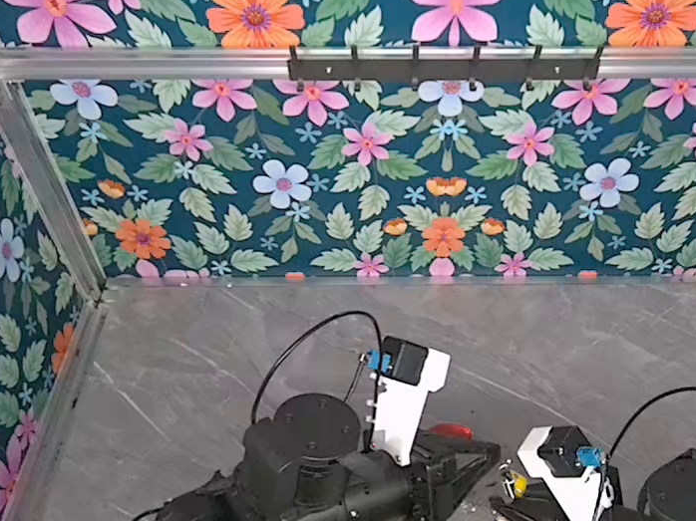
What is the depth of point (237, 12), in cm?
91.3
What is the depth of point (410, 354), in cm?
55.0
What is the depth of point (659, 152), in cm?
108.0
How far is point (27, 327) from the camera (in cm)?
109.7
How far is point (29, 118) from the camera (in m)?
1.022
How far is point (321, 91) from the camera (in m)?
1.002
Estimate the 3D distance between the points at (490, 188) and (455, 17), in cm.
27.6
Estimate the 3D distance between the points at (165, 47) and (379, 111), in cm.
29.2
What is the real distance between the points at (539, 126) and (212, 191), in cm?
50.2
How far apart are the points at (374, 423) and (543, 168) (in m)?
0.685
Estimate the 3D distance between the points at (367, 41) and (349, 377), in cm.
47.3
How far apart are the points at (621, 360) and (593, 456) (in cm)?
62.8
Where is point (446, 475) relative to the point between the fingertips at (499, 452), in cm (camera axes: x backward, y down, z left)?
8.4, 0.5, 4.9
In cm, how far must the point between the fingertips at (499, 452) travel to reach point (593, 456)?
9.7
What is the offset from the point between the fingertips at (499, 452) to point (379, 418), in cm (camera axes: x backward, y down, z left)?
7.0, -3.5, 9.9
